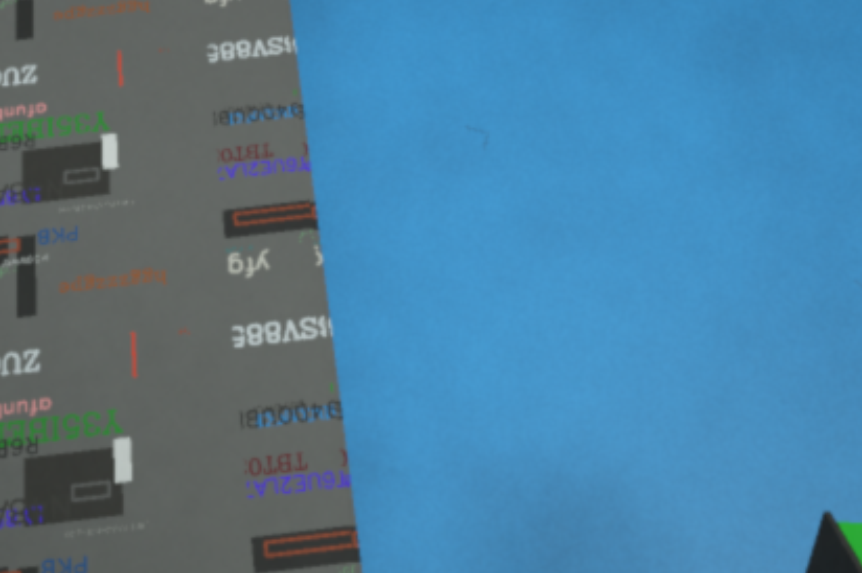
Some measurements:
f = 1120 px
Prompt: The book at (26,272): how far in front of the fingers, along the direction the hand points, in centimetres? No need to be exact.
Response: 7 centimetres

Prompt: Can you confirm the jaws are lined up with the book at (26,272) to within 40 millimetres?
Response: nope

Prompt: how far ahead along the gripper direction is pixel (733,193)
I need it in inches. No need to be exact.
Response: 3 inches

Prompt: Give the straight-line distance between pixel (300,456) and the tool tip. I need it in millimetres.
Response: 51 millimetres

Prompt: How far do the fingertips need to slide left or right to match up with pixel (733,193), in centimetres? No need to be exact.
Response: right by 7 centimetres

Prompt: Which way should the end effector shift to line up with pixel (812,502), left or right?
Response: right

